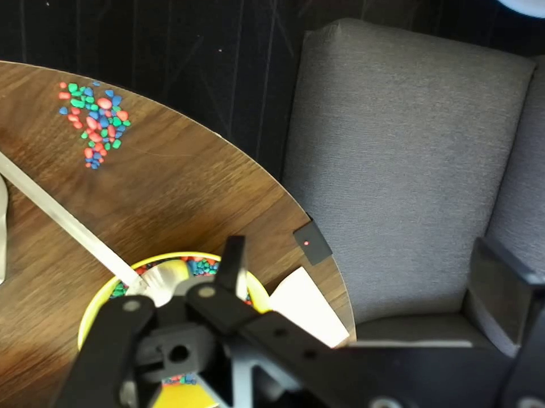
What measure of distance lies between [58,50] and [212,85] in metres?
0.475

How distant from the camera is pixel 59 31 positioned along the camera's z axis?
4.184 feet

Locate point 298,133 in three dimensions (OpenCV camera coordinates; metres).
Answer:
(0.081, -0.221, 1.301)

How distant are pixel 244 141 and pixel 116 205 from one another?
3.770ft

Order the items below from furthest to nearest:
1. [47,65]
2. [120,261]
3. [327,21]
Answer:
[327,21] → [47,65] → [120,261]

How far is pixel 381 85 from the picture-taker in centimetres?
112.7

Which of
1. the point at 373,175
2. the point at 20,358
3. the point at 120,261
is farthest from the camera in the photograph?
the point at 373,175

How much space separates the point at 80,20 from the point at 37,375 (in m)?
1.166

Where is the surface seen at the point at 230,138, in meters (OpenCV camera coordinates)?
(-0.152, -0.237, 1.505)

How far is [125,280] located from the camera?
1.144ft

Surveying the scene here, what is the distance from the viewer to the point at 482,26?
63.13 inches

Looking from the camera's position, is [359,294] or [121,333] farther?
[359,294]

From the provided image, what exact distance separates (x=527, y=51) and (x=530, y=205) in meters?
0.817

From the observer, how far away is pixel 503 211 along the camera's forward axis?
4.357 ft

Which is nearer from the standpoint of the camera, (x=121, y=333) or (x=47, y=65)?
(x=121, y=333)

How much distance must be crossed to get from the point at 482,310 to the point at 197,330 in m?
1.510

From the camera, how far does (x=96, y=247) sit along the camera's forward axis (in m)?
0.351

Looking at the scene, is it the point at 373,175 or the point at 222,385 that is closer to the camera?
the point at 222,385

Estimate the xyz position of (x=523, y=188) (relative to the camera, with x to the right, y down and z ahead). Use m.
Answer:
(0.766, -0.048, 1.262)

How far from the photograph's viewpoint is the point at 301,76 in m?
1.315

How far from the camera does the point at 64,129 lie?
36.6 centimetres

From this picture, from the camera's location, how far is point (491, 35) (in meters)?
1.625

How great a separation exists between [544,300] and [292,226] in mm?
341
